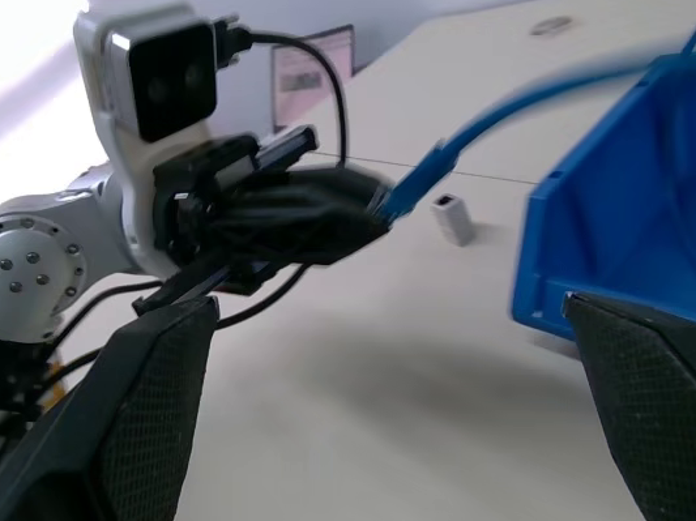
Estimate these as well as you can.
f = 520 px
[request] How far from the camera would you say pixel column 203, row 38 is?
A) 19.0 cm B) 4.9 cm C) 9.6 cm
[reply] A)
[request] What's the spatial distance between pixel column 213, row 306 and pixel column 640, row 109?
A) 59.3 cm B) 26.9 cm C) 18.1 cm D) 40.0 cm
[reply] B)
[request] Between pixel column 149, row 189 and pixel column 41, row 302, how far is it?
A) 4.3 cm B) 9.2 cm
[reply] B)
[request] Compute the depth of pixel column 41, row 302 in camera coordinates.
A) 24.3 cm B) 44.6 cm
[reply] A)
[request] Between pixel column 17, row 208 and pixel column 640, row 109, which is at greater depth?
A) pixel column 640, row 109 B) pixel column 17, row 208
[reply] A)
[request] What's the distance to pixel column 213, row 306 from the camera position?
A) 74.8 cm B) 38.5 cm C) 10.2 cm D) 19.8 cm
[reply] C)
